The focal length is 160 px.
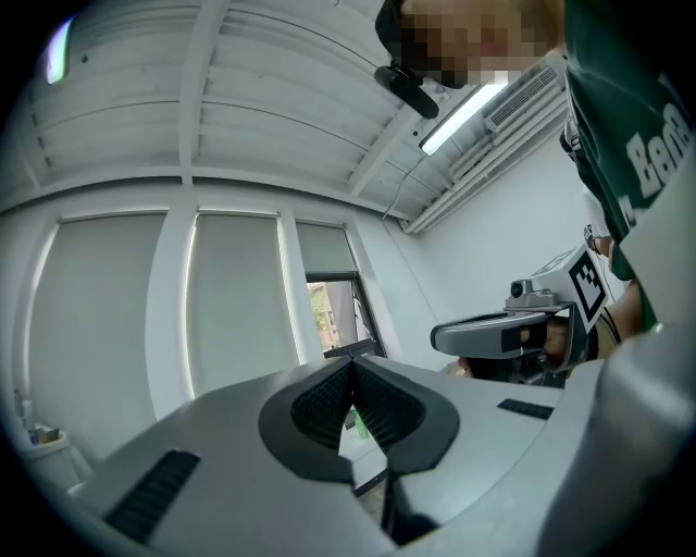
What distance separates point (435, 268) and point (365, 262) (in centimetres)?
137.1

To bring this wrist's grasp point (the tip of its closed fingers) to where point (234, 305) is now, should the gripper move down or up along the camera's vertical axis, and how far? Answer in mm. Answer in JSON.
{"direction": "down", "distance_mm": 129}

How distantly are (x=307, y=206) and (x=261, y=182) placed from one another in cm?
48.2

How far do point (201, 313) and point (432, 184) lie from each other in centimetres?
292.3

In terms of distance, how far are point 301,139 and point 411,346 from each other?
2.102 meters

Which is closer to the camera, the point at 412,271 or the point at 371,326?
the point at 371,326

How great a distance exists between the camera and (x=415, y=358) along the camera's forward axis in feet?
4.633

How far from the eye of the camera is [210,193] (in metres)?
1.013

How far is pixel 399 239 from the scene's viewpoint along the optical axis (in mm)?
2179

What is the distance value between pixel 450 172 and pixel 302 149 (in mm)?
1870

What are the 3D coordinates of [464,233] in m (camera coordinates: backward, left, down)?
(-2.019, -1.671, -0.655)

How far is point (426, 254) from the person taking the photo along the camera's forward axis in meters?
2.479

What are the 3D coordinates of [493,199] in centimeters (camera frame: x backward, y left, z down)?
(-165.6, -195.5, -107.3)

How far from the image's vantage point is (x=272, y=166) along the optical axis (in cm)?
122.7

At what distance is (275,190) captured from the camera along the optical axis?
138.8cm

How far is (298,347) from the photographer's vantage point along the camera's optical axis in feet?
3.564

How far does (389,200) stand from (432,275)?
123.6 centimetres

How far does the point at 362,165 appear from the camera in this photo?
1480mm

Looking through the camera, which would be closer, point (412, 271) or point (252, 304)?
point (252, 304)

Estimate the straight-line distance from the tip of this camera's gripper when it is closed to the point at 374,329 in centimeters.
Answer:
157.1

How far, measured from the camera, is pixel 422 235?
100.00 inches

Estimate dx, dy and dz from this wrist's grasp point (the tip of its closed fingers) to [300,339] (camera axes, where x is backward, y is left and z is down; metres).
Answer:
(-0.941, 0.330, 0.361)

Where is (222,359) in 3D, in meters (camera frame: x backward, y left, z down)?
(-0.823, 0.791, 0.508)

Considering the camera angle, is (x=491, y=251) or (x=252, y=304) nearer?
(x=252, y=304)

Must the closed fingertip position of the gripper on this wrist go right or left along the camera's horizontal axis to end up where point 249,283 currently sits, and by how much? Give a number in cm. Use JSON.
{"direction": "left", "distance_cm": 74.2}
